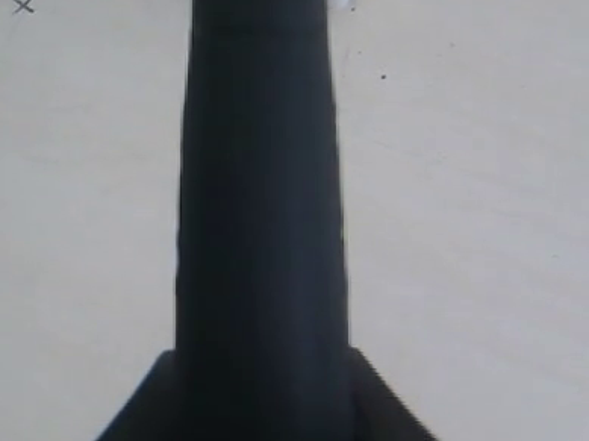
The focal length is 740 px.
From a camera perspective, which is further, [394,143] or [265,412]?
[394,143]

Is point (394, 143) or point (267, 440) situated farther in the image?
point (394, 143)

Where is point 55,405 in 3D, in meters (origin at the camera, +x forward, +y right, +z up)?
(0.272, -0.088, -0.068)

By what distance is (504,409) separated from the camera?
26.6cm

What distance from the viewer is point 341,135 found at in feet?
0.923

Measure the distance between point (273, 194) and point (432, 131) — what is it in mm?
203

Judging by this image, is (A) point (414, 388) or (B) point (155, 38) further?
(B) point (155, 38)

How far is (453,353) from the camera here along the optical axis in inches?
10.60

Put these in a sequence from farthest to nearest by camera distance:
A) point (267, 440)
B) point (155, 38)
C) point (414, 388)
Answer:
point (155, 38)
point (414, 388)
point (267, 440)

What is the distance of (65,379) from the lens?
0.273 metres

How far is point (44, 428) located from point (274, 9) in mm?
223

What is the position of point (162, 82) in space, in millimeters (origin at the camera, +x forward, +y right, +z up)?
(288, -51, 54)

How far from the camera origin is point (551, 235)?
27.4 centimetres

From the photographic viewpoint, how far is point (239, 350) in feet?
0.272

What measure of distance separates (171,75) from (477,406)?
0.166 meters

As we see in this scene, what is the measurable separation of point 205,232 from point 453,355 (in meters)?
0.199

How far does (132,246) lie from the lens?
0.916 ft

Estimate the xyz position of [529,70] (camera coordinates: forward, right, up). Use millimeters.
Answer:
(282, 87, 56)

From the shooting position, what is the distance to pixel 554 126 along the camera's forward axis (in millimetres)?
279

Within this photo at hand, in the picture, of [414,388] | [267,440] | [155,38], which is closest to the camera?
[267,440]

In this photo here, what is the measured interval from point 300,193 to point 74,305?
0.686 feet

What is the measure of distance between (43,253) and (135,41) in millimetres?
90

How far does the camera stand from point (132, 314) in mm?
276
